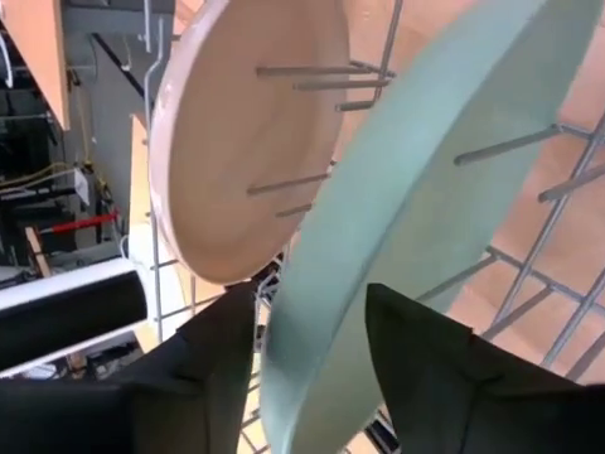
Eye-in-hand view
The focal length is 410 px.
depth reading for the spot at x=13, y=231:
348 centimeters.
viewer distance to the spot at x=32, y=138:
423 centimeters.
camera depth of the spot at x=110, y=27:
183 centimeters.
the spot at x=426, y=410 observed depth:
7 centimeters.
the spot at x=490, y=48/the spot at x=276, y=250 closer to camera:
The spot at x=490, y=48.
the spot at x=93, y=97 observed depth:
338 centimeters.
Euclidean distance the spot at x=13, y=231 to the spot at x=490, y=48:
430 centimeters.
